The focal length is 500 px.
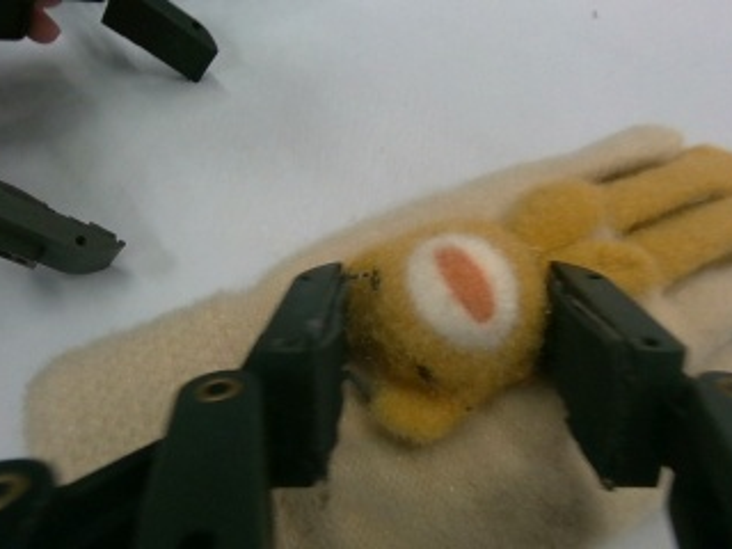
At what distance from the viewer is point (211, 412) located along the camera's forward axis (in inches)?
2.59

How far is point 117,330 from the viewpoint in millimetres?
166

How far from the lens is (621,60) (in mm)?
204

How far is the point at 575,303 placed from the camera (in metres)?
0.088

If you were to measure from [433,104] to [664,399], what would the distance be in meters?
0.159

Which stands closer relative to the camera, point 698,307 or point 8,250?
point 698,307

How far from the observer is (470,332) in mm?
93

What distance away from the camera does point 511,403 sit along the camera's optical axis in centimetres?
10.3

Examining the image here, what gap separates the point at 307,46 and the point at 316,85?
0.086 feet

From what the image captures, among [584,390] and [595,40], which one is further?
[595,40]

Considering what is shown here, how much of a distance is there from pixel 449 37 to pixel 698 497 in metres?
0.209

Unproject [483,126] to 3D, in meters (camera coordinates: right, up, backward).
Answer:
(0.047, 0.058, -0.192)

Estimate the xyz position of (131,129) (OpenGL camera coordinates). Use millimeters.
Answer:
(-95, 59, -209)

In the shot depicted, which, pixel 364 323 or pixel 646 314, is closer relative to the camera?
pixel 646 314

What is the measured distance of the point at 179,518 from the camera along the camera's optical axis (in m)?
0.050

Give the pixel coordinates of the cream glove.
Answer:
(147, 378)

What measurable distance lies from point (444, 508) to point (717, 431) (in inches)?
2.20

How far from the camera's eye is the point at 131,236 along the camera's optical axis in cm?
18.3
